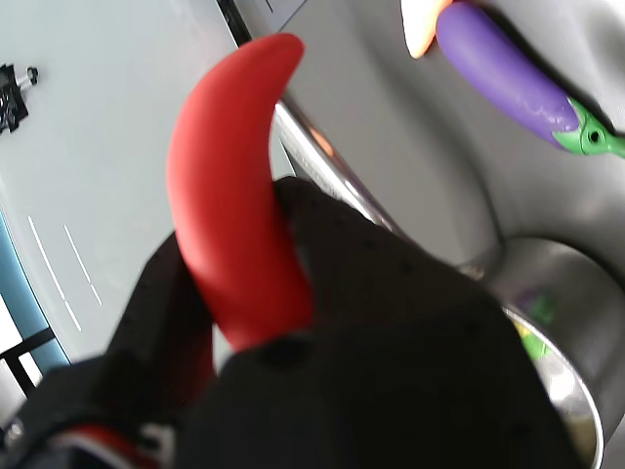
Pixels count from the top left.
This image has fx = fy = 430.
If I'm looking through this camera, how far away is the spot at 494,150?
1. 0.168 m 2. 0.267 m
2
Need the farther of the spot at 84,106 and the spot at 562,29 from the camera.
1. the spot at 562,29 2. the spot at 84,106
2
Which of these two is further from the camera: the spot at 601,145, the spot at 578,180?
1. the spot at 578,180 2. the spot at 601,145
1
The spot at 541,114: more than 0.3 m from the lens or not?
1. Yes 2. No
2
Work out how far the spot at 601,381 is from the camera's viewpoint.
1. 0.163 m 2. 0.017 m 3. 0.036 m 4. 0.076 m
1
